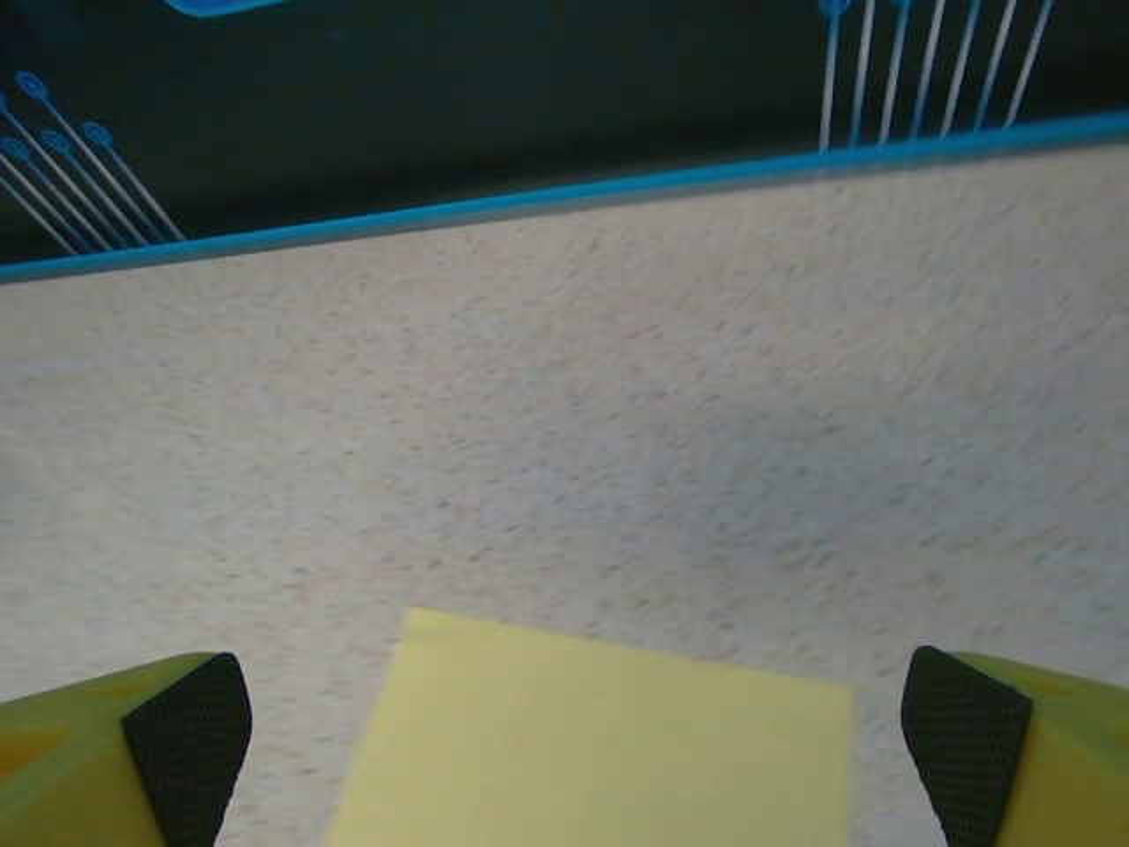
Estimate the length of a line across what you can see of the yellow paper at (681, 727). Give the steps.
Real span ≈ 19.3 cm
Edges: (371, 727), (849, 727)
Span in pixels = 849 - 371 = 478 px
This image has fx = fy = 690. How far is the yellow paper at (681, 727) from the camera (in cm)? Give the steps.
Depth = focal length * real span / span in pixels = 690 * 19.3 / 478 = 27.9 cm
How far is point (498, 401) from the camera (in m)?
0.383
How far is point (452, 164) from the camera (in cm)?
49.2
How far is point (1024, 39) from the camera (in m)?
0.390
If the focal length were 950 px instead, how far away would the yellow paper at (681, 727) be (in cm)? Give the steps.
Depth = focal length * real span / span in pixels = 950 * 19.3 / 478 = 38.4 cm
